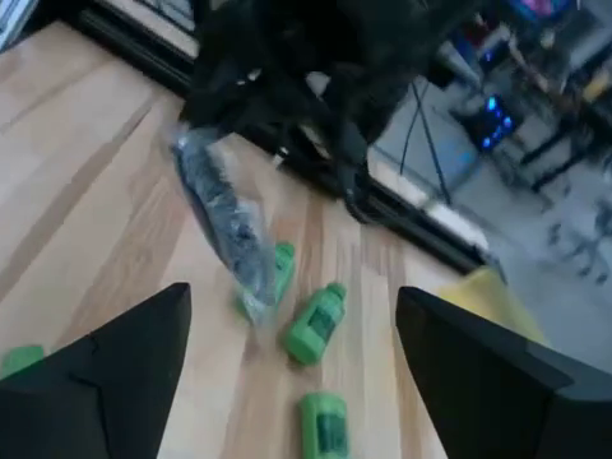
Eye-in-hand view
**Camera-to-green bottle at (304, 343) range? (Unit: meters)**
Seen from the camera, the green bottle at (304, 343) lies at a depth of 0.360 m.

**How wide is the green bottle at (304, 343), so I know how far to open the claw? (Unit: meters)**
A gripper closing on the green bottle at (304, 343) needs an opening of about 0.032 m.

